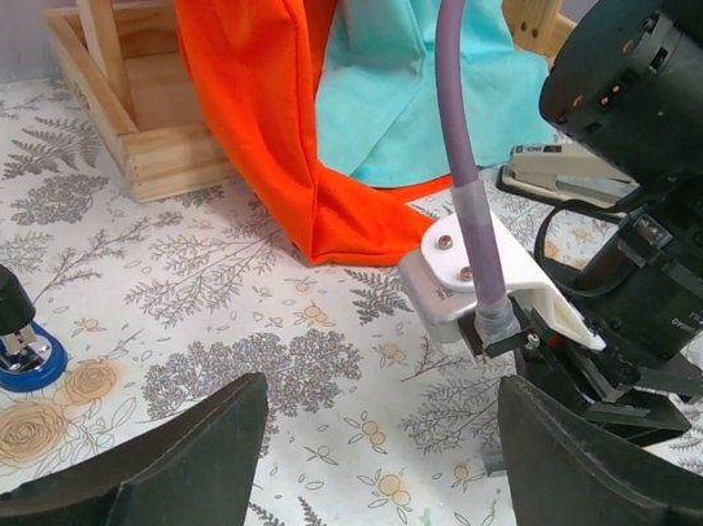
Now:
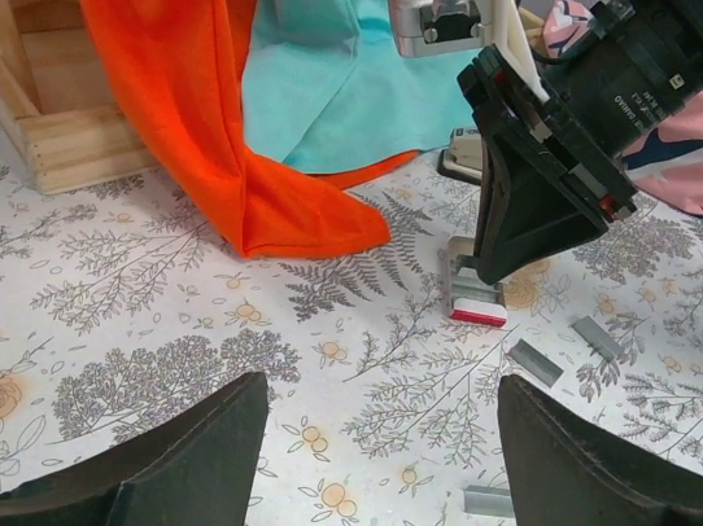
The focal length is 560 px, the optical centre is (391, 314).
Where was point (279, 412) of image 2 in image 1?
[341, 406]
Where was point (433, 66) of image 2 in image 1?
[495, 87]
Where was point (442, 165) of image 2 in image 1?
[501, 180]
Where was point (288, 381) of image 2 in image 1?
[350, 378]
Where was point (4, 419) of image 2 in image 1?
[101, 398]
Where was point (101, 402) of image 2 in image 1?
[183, 388]
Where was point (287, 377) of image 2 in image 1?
[349, 375]
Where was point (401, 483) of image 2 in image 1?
[453, 478]
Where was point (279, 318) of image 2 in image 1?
[343, 320]
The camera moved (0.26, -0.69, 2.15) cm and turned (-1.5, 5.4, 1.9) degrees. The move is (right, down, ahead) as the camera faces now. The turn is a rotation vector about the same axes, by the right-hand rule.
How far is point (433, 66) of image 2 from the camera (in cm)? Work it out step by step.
Match in image 1: (495, 87)
Lens distortion: small
With the camera's turn undone = (495, 87) rotated by (1.5, -5.4, -1.9) degrees = (434, 70)
Disparity in y = 70 − 66 = 4 px, too small to triangulate
Depth by eye ≈ 53.3 cm
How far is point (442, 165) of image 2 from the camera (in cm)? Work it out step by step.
Match in image 1: (501, 180)
Lens distortion: small
With the camera's turn undone = (501, 180) rotated by (1.5, -5.4, -1.9) degrees = (443, 164)
Disparity in x = 443 − 442 = 1 px, too small to triangulate
Depth by eye ≈ 49.5 cm
